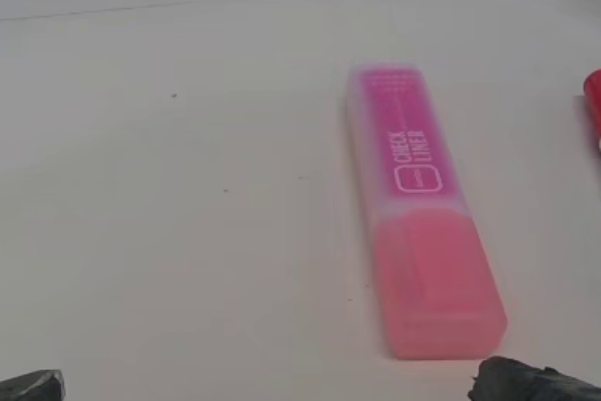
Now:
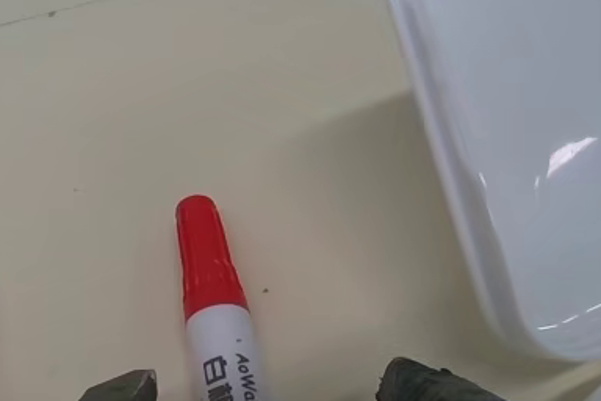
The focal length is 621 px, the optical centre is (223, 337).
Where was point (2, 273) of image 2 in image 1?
[450, 102]
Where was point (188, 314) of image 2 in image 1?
out of view
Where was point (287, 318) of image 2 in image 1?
out of view
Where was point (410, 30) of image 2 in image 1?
out of view
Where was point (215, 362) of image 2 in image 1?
out of view
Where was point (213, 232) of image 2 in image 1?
out of view
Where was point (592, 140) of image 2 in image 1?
out of view
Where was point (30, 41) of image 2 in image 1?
out of view
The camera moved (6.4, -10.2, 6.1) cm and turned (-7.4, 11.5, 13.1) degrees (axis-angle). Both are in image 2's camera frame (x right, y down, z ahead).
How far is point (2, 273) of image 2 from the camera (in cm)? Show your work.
Same point in image 1: (450, 102)
Lens distortion: small
With the camera's turn undone = (450, 102) rotated by (7.4, -11.5, -13.1) degrees = (259, -15)
Disparity in y = -15 - 273 = -288 px
Pixels from centre = -15 - 337 = -352 px
Depth = (focal length × move down - pixels from centre × move ahead) / disparity = (621 × (-10.2) - (-352) × 6.1) / (-288) = (-6334.2 - (-2147.2)) / (-288) = -4187 / (-288) = 14.5 cm
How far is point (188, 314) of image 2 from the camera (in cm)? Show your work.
Same point in image 1: out of view, so can't triangulate
Depth by eye ≈ 12.8 cm
